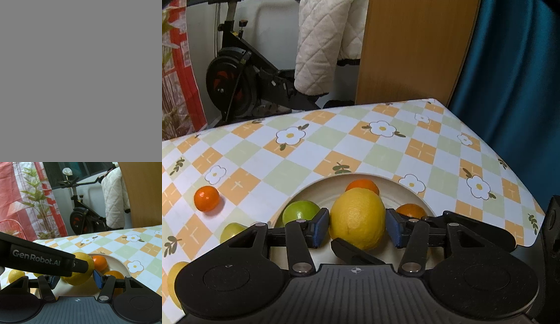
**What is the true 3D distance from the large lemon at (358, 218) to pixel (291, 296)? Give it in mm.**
Approx. 100 mm.

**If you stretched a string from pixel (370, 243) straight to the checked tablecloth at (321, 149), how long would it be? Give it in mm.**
Approx. 199 mm.

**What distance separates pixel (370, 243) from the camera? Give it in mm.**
Approx. 142 mm.

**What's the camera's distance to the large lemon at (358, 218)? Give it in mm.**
Approx. 143 mm.

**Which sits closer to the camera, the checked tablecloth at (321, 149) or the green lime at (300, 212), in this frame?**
The green lime.

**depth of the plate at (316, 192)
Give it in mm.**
Approx. 224 mm.

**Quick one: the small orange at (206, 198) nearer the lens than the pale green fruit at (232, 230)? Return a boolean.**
False

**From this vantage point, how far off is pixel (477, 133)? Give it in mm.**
Approx. 509 mm.

